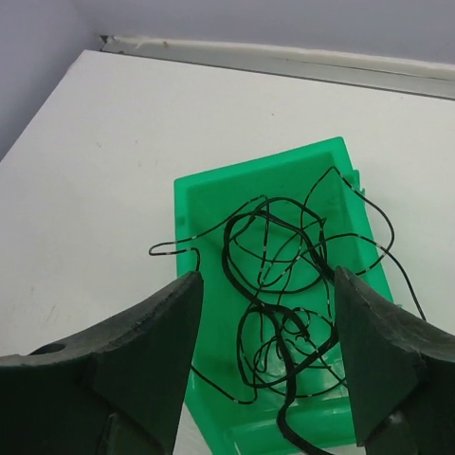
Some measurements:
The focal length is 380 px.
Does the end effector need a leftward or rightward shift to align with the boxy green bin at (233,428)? left
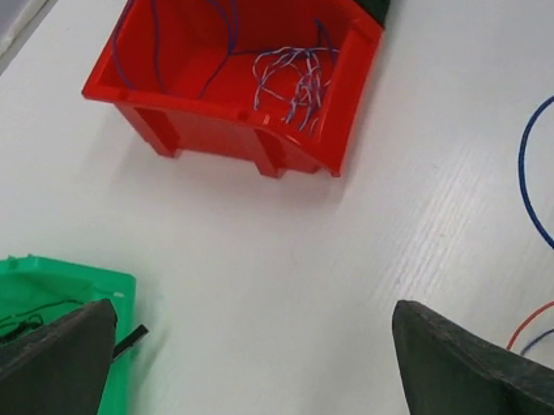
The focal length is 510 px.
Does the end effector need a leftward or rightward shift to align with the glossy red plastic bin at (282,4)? right
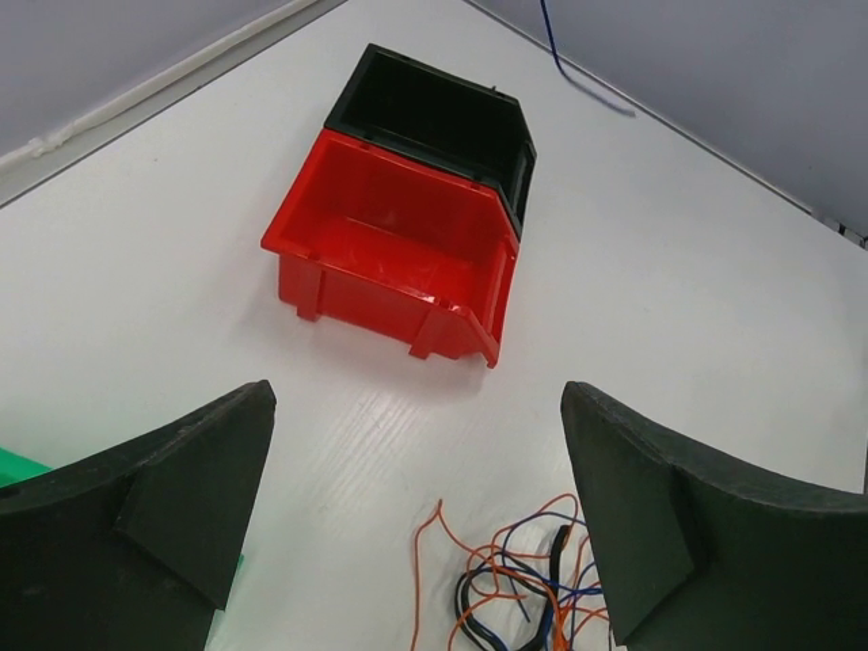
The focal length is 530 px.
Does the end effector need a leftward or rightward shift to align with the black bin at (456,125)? right
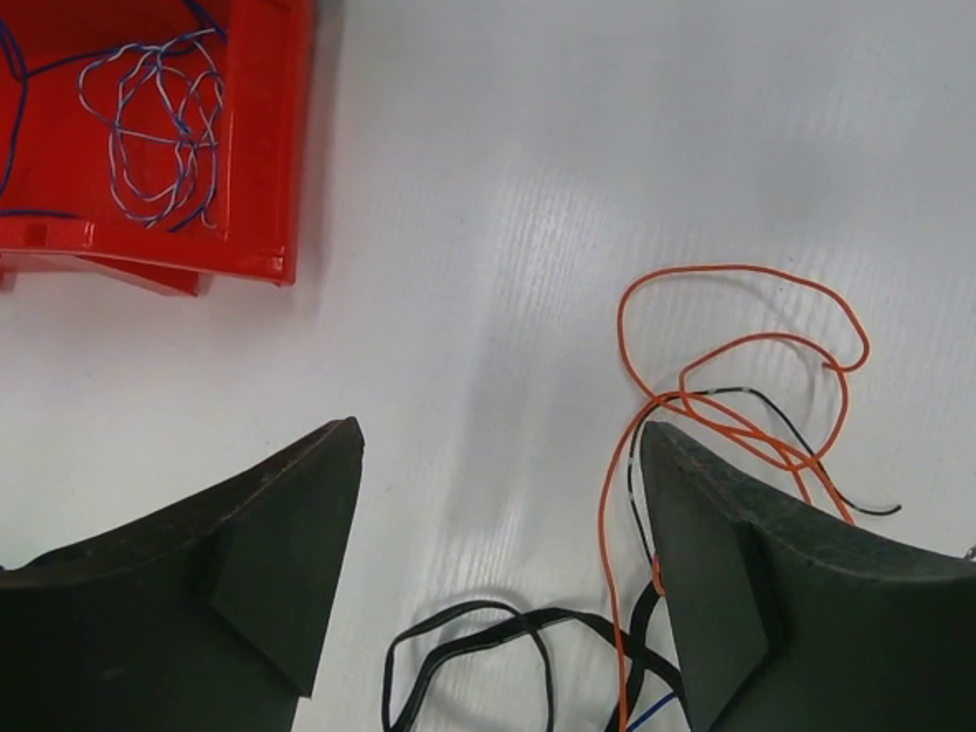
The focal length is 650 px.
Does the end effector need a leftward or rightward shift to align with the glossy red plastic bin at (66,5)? left
